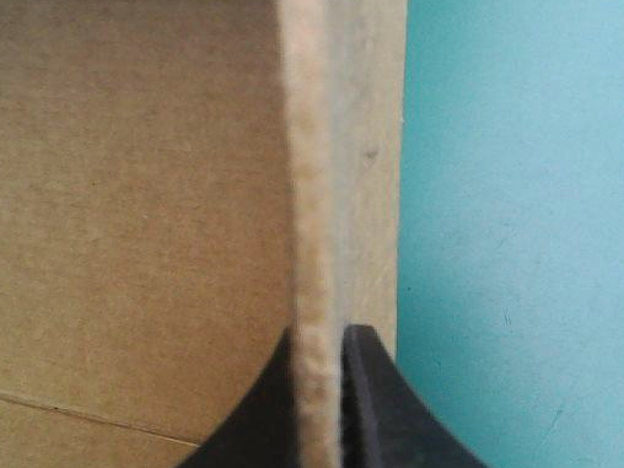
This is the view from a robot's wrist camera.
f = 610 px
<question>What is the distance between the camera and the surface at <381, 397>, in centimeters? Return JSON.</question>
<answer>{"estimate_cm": 9.1}</answer>
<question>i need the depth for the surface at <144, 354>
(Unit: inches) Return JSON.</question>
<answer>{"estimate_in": 8.1}</answer>
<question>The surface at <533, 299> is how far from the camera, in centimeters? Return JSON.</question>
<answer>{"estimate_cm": 34.7}</answer>
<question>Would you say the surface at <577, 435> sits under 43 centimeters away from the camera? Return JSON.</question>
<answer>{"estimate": true}</answer>
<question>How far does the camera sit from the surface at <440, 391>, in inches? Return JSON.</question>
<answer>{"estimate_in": 13.7}</answer>
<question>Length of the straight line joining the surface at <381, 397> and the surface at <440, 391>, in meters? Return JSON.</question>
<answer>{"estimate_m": 0.273}</answer>
